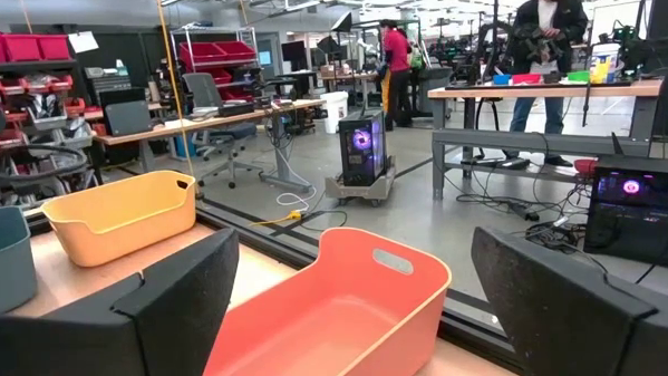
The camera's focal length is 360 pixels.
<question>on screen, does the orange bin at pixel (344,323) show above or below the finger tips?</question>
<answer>below</answer>
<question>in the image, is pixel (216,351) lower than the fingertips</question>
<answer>yes</answer>
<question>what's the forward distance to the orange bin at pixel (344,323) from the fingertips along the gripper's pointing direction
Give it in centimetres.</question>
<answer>18.3 cm</answer>
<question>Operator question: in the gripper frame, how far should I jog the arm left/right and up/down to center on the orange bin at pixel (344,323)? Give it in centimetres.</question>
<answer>right by 1.3 cm, down by 19.7 cm</answer>
